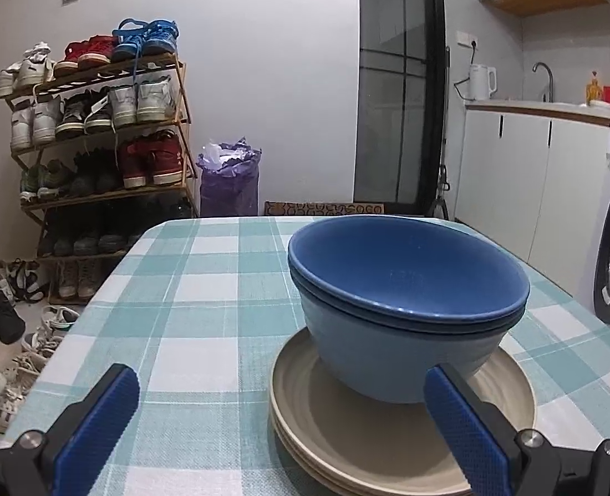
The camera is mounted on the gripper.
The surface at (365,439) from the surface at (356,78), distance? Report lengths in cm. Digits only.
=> 132.0
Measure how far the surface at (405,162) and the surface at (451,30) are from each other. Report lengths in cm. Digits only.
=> 97.4
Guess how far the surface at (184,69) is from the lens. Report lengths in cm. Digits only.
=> 110.8
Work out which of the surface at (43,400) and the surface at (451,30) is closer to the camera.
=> surface at (43,400)
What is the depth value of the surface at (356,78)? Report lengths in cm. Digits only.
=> 123.0
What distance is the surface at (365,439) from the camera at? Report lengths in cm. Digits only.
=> 19.2
